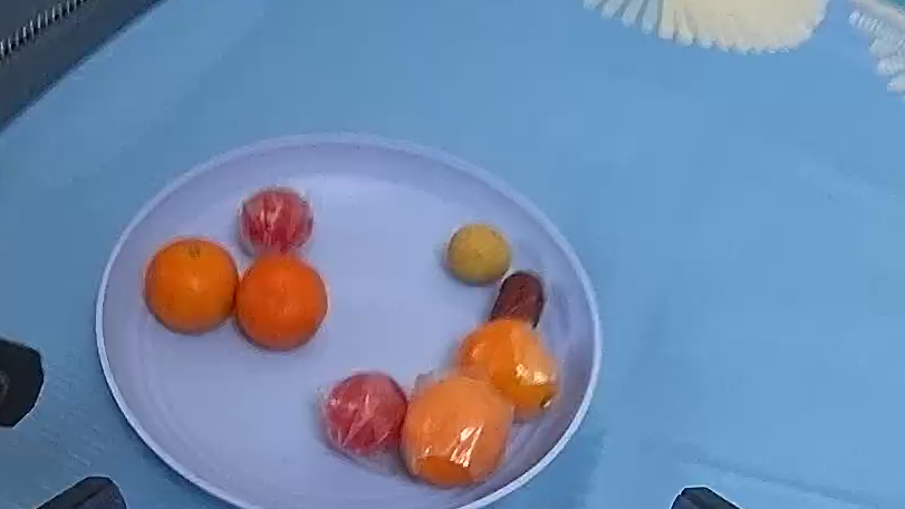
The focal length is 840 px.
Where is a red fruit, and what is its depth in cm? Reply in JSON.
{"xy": [278, 218], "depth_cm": 35.4}
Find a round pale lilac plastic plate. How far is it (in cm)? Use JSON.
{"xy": [228, 410], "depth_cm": 31.2}
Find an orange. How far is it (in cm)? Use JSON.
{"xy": [283, 304], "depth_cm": 32.1}
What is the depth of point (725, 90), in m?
0.503
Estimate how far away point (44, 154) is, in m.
0.385
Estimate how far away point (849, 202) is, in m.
0.442
